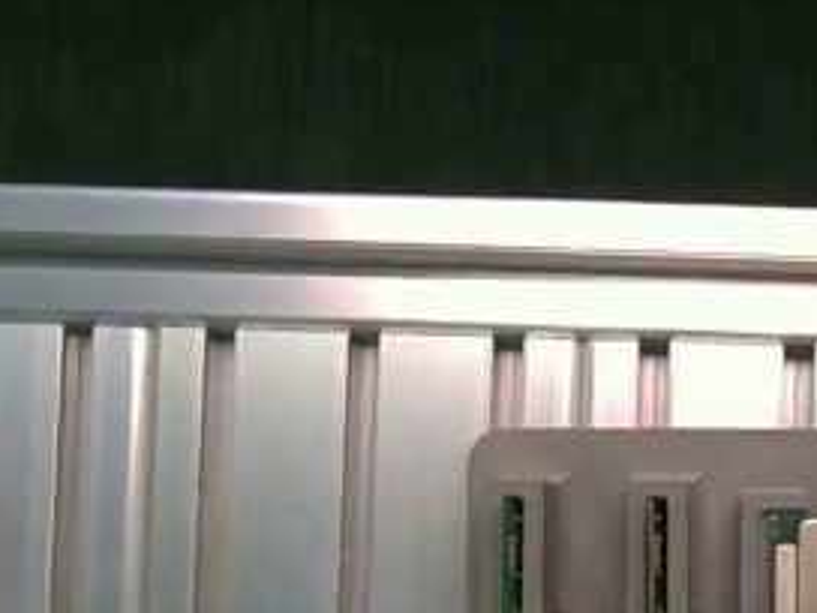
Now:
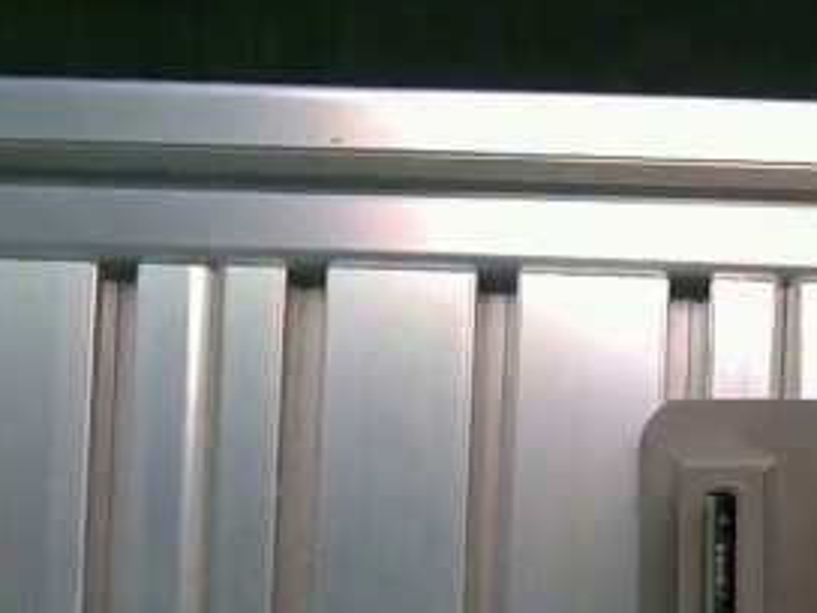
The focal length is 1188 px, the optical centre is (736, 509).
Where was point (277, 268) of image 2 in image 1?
[199, 329]
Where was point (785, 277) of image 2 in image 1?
[581, 336]
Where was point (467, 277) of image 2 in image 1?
[341, 336]
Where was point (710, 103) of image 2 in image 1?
[526, 203]
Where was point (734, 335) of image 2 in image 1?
[542, 379]
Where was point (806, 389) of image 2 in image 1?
[595, 419]
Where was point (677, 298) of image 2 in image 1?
[502, 351]
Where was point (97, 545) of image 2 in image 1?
[62, 536]
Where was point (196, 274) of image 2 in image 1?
[138, 333]
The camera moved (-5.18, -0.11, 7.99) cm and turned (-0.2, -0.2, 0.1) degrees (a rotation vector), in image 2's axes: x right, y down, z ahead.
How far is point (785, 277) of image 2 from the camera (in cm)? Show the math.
Same point in image 1: (581, 336)
Lens distortion: small
With the camera's turn undone = (581, 336) rotated by (0.2, 0.2, -0.1) degrees = (585, 332)
Shift in x = 585 - 785 = -200 px
Pixels from centre = 585 - 736 = -151 px
Depth = (focal length * move right - pixels from centre * move ahead) / shift = (1188 * (-5.18) - (-151) * 7.99) / (-200) = (-6153.84 - (-1206.49)) / (-200) = -4947.35 / (-200) = 24.7 cm
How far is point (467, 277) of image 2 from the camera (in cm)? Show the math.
Same point in image 1: (341, 336)
Lens distortion: small
With the camera's turn undone = (341, 336) rotated by (0.2, 0.2, -0.1) degrees = (345, 333)
Shift in x = 345 - 467 = -122 px
Pixels from centre = 345 - 736 = -391 px
Depth = (focal length * move right - pixels from centre * move ahead) / shift = (1188 * (-5.18) - (-391) * 7.99) / (-122) = (-6153.84 - (-3124.09)) / (-122) = -3029.75 / (-122) = 24.8 cm
